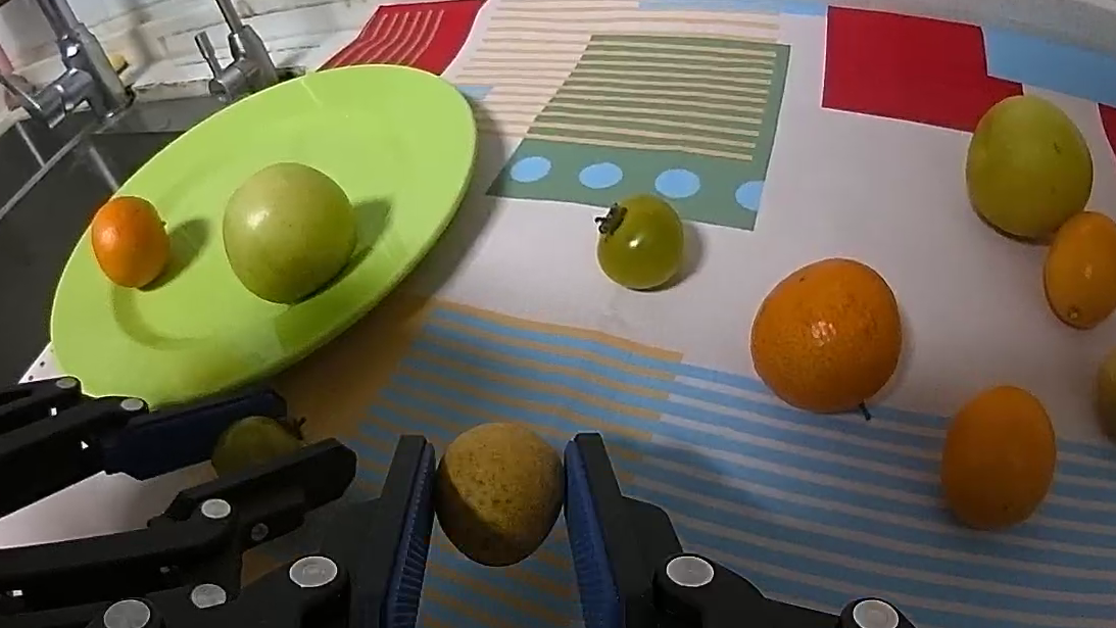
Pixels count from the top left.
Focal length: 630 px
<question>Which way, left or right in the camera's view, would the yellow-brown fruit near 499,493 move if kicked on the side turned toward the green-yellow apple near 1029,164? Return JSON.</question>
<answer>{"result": "left"}</answer>
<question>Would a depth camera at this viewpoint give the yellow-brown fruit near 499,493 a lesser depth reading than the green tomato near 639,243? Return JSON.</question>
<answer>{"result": "yes"}</answer>
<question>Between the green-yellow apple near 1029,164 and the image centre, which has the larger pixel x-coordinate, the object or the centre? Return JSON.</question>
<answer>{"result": "the object"}</answer>
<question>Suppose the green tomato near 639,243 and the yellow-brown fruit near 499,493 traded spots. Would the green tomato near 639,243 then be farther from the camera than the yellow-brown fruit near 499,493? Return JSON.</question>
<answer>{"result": "no"}</answer>
